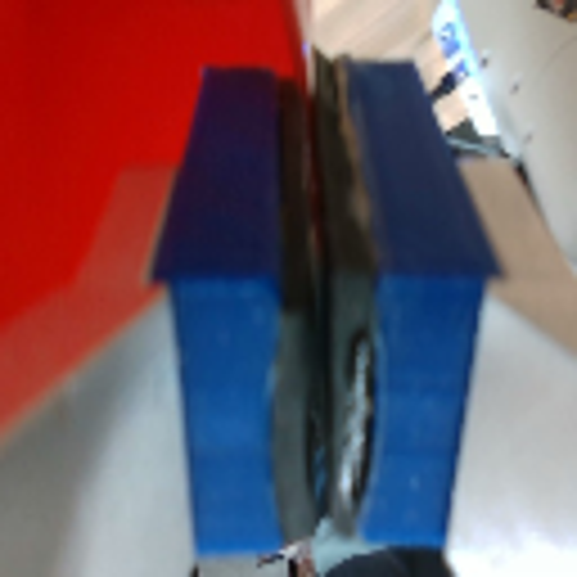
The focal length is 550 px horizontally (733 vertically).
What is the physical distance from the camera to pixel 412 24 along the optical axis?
1.813ft

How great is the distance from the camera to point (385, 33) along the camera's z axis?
556mm

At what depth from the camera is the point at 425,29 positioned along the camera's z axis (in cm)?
55.7
